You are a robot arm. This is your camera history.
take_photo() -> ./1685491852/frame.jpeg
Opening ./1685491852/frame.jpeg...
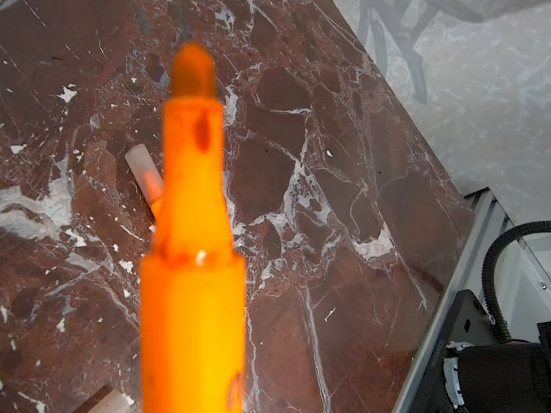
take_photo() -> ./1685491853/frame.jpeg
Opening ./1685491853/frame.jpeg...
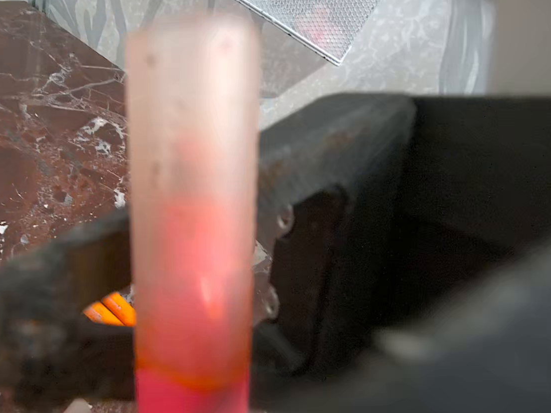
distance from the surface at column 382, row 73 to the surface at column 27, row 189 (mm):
544
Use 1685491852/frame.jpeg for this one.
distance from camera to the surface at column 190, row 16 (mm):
301
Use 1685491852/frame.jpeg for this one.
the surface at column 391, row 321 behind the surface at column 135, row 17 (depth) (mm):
63
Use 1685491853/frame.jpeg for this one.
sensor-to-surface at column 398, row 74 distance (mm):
604
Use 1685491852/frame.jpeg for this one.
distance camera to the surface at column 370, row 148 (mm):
412
